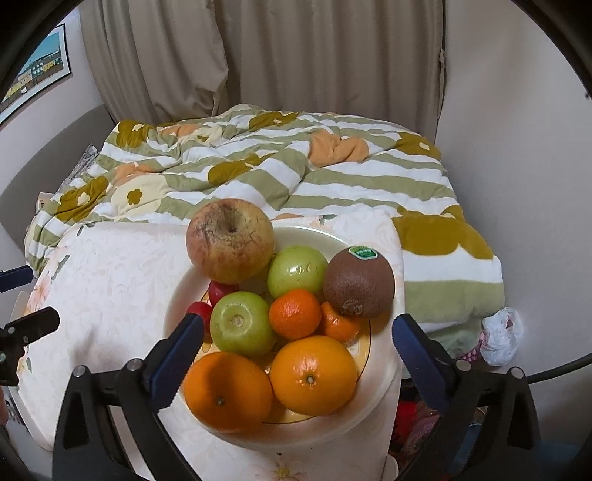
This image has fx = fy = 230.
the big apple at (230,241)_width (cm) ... 6.9
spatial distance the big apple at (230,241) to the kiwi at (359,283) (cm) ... 9.2
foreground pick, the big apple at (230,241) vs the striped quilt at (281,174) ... big apple
